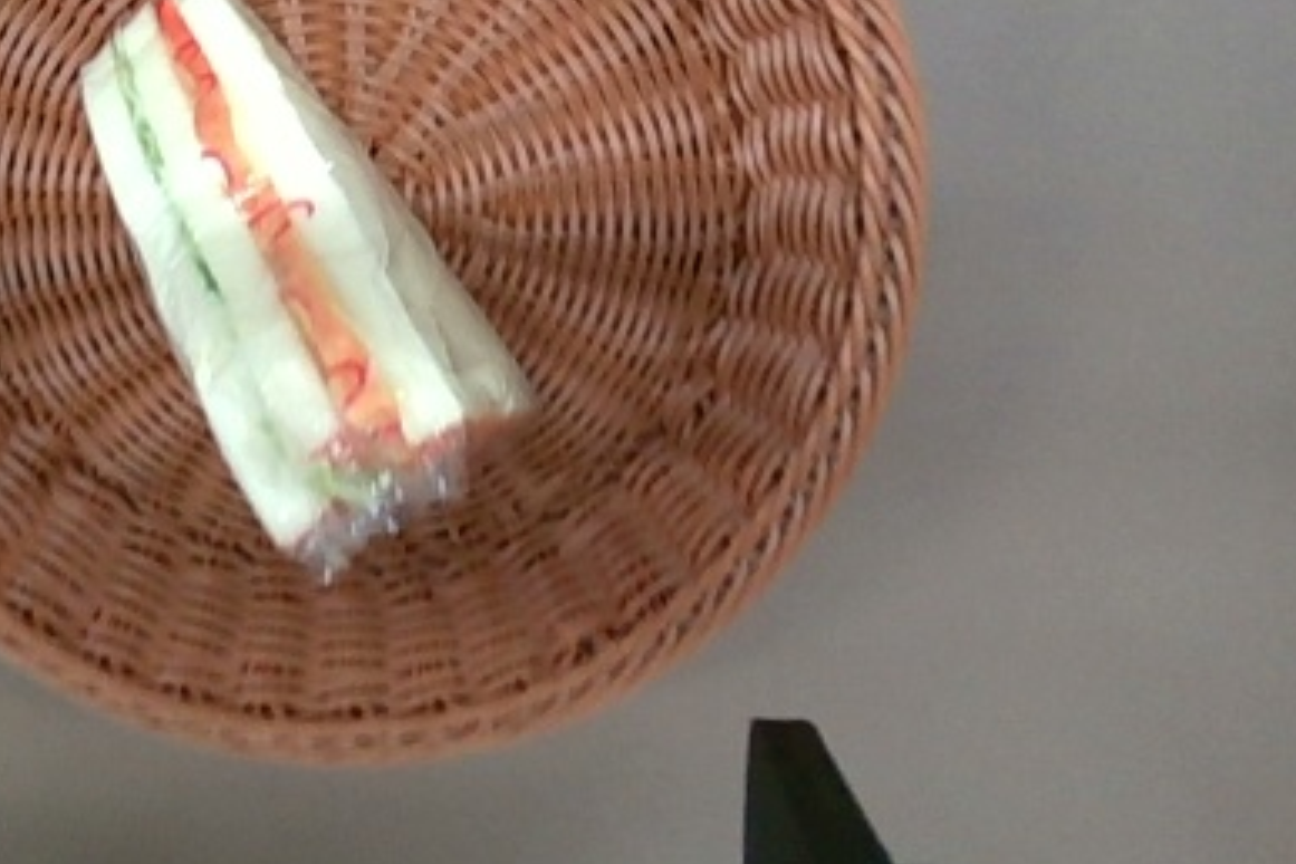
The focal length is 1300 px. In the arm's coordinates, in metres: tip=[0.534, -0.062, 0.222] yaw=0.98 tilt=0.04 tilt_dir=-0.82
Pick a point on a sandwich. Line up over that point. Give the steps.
Sandwich: pixel (289, 293)
Going straight down, the gripper lands at: (411, 486)
Gap right in the picture ≈ -0.026 m
Gap up in the picture ≈ 0.035 m
Picture right, in the arm's axes = (cos(yaw), sin(yaw)) = (cos(0.98), sin(0.98)) = (0.557, 0.830)
Picture up, in the arm's axes = (-sin(yaw), cos(yaw)) = (-0.830, 0.557)
Move = gap right * picture right + gap up * picture up = -0.026 * (0.557, 0.830) + 0.035 * (-0.830, 0.557) = (-0.044, -0.002) m
New position = tip + move = (0.534, -0.062) + (-0.044, -0.002) = (0.490, -0.064) m
Distance to move = sqrt((-0.044)^2 + (-0.002)^2) = 0.044 m
Lined up before moving (within 0.02 m)? 0.044 >= 0.02, so no
